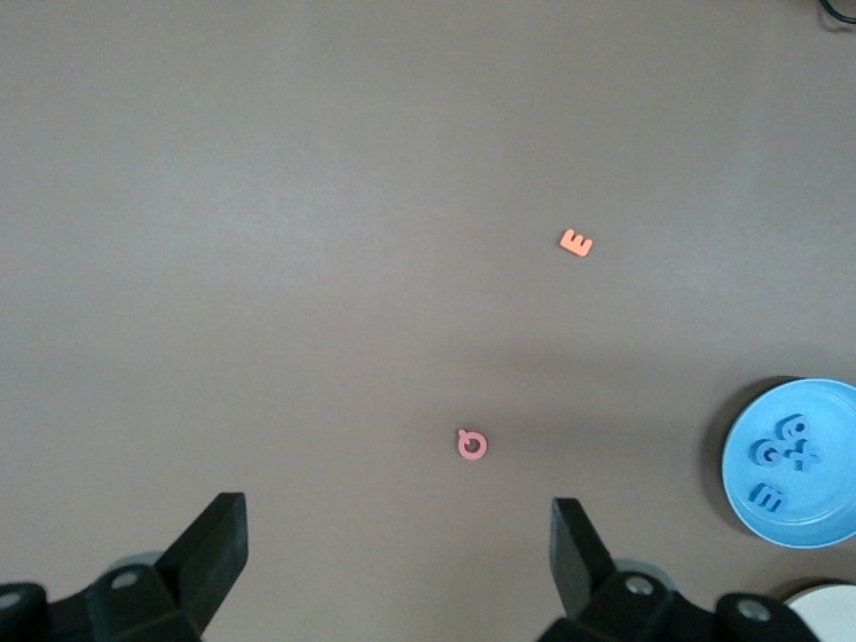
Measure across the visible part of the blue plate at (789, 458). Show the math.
True size ≈ 19.0 cm
Edges: (789, 383), (789, 546)
Size in the image = 546 − 383 = 163 px
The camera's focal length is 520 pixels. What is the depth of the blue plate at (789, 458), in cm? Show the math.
Depth = focal length × true size ÷ size in the image = 520 × 19.0 ÷ 163 = 60.6 cm
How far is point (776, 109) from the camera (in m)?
0.571
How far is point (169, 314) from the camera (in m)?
0.593
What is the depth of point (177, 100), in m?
0.572
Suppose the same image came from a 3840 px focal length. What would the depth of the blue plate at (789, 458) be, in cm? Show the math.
Depth = focal length × true size ÷ size in the image = 3840 × 19.0 ÷ 163 = 447.6 cm
